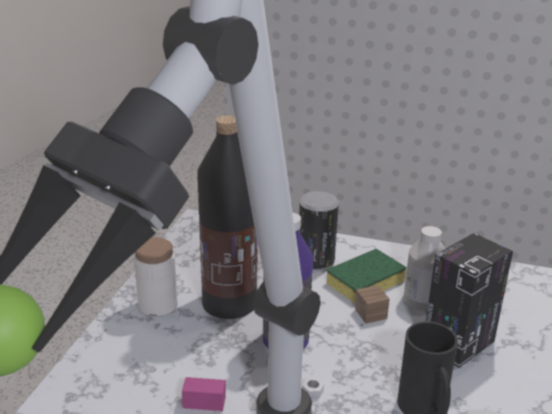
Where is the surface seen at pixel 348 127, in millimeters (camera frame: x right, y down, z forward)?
(152, -166, 1521)

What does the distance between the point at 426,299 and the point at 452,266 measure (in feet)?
0.561

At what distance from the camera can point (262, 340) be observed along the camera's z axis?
3.546 ft

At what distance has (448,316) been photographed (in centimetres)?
101.8

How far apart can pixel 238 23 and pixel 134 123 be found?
0.117m

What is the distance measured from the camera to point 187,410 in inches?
37.55

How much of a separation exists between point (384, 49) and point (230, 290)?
0.609 meters

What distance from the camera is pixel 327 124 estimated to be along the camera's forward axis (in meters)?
1.533

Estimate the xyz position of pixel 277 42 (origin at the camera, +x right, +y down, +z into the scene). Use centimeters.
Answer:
(0.3, -33.3, 148.1)

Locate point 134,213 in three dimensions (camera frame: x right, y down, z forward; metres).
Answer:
(-0.101, 0.005, 0.523)

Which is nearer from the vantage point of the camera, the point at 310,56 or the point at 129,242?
the point at 129,242

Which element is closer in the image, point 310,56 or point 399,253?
point 399,253

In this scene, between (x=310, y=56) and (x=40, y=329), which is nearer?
(x=40, y=329)

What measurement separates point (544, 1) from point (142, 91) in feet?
3.228

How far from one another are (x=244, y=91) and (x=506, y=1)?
84.7 cm

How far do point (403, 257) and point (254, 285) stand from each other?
30.6 cm

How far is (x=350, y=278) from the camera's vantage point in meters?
1.177

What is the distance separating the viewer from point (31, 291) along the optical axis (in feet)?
8.533

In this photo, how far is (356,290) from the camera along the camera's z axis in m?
1.133

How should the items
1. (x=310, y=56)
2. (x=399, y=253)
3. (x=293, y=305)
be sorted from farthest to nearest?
(x=310, y=56) > (x=399, y=253) > (x=293, y=305)

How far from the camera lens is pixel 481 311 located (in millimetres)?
1015

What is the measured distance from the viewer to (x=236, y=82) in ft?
1.974

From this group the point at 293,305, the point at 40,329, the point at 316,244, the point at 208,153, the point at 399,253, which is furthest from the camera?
the point at 399,253
